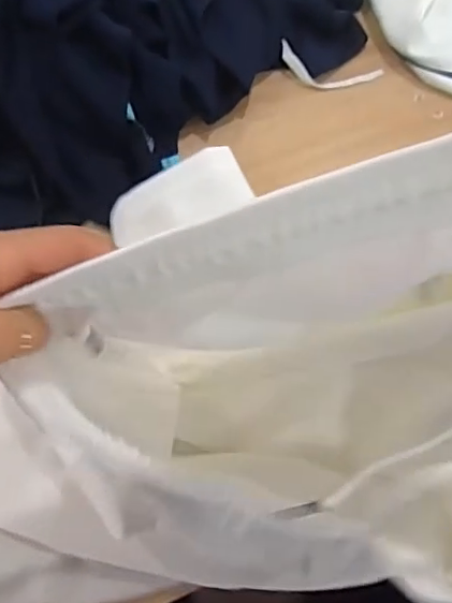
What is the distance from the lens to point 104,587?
42.8 centimetres

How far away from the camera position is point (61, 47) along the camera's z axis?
19.40 inches

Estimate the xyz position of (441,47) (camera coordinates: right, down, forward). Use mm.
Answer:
(218, -257, 571)

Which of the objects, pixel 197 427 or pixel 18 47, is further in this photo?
pixel 18 47

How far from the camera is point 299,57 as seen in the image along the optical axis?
22.42 inches

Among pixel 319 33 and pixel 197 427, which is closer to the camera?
pixel 197 427

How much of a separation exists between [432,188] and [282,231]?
0.06m

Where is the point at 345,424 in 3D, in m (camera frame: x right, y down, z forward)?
(0.077, 0.077, 0.386)

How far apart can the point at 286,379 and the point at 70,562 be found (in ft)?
0.67

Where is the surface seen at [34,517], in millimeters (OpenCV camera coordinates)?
(-126, 143, 427)

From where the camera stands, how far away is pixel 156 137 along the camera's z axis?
1.771 feet

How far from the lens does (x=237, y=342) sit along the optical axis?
313 millimetres

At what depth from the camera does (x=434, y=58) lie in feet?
1.86

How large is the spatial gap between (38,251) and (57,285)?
2.0 cm

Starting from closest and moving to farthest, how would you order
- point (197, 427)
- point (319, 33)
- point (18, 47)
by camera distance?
point (197, 427) → point (18, 47) → point (319, 33)

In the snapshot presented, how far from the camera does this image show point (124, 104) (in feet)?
1.70

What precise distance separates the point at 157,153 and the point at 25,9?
0.512ft

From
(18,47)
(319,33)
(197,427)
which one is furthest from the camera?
(319,33)

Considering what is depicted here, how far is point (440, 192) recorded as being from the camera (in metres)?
0.20

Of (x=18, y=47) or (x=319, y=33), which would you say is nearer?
(x=18, y=47)

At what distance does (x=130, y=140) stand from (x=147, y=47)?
0.08m

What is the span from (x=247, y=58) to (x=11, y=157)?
22.8 centimetres

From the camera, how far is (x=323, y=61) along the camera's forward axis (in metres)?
0.58
